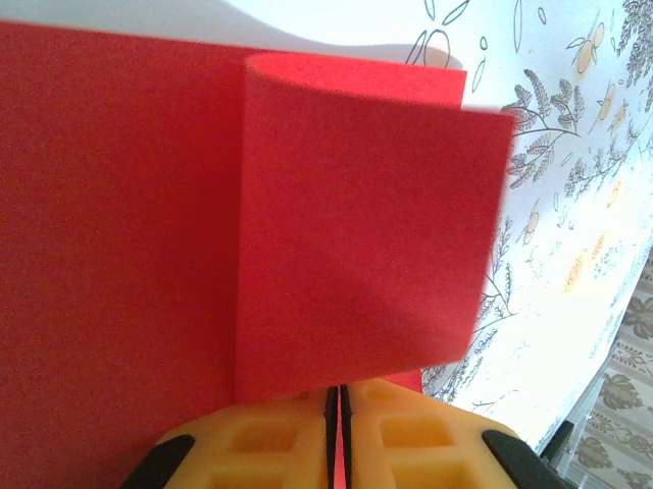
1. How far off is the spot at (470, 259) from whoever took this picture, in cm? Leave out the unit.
7.1
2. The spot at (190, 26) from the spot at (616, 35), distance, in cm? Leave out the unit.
17.2
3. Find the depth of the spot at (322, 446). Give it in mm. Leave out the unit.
60
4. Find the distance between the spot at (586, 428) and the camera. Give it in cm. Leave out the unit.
67.3
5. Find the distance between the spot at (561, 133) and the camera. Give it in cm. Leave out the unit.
14.5
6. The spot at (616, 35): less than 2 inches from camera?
No.
